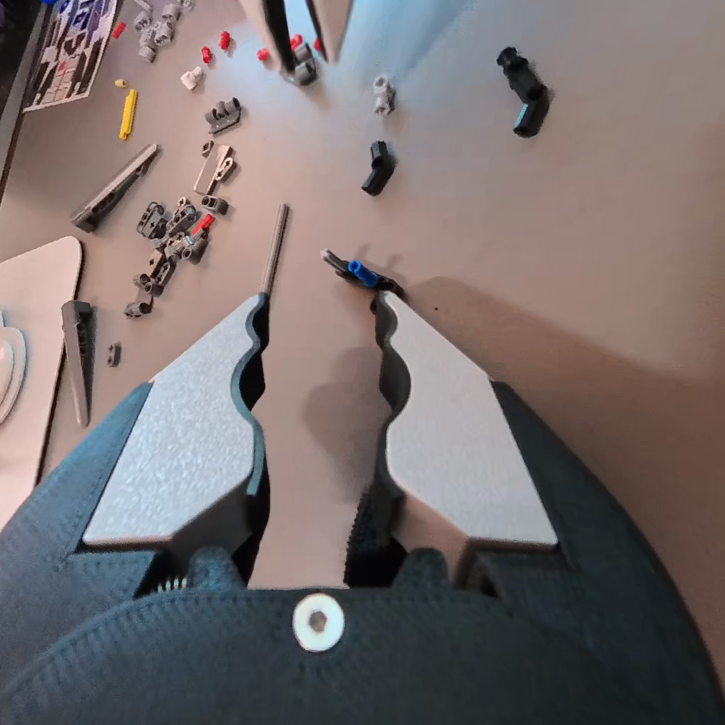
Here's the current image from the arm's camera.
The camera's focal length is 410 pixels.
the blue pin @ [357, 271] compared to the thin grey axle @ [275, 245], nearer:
The blue pin
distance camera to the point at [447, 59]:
17.8 cm
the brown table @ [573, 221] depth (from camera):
14.5 cm
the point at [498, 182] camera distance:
15.8 cm
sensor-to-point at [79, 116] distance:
34.0 cm
